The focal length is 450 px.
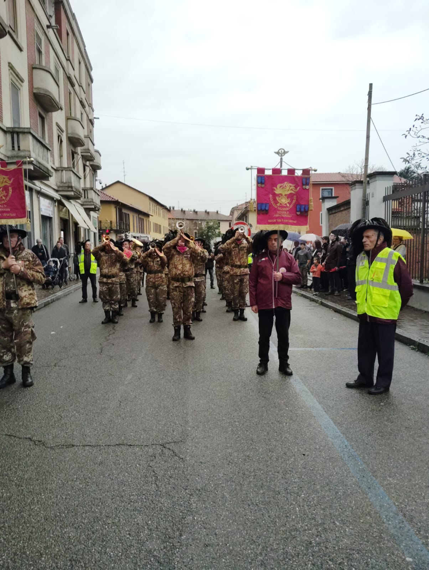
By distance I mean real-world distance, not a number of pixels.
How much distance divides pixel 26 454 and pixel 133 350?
3.73m

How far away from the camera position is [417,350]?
7.19m

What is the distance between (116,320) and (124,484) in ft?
23.9

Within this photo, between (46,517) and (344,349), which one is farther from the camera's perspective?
(344,349)

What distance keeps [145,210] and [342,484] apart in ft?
256

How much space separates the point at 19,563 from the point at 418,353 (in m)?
6.20

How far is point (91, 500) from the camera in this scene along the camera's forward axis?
293 cm

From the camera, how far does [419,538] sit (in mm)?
2543

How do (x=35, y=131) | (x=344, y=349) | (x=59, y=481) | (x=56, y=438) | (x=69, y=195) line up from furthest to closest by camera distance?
(x=69, y=195)
(x=35, y=131)
(x=344, y=349)
(x=56, y=438)
(x=59, y=481)

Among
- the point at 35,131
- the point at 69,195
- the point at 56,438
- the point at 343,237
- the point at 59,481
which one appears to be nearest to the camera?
the point at 59,481

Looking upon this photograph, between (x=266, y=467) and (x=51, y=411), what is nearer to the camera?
(x=266, y=467)

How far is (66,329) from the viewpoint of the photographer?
369 inches

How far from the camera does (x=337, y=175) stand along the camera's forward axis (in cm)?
5606

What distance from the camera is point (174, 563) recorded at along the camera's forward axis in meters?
2.35

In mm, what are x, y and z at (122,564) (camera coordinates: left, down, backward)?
(479, 1446, -2348)

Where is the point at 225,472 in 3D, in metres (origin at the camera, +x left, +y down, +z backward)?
(-0.08, 1.35, -3.28)

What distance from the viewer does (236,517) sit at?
8.96 feet

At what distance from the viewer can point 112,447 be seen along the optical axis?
370 centimetres

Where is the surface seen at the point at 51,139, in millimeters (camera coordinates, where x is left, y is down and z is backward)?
(8579, -7662, -23797)

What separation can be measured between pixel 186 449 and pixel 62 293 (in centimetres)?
1353

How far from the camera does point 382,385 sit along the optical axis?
502cm

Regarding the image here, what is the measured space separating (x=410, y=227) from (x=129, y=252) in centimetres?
707
